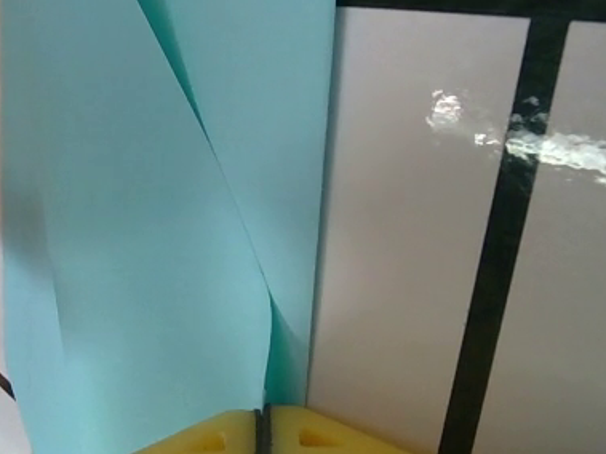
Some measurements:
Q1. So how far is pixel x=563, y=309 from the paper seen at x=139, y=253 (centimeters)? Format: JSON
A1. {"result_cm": 6.9}

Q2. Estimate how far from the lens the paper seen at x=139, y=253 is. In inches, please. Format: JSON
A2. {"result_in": 4.3}

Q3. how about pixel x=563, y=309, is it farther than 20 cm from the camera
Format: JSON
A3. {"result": false}

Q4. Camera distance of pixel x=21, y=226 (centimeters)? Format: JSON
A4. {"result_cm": 14.1}

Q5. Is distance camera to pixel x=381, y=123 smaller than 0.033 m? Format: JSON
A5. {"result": false}

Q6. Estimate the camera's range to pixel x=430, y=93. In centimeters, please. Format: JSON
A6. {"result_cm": 7.3}

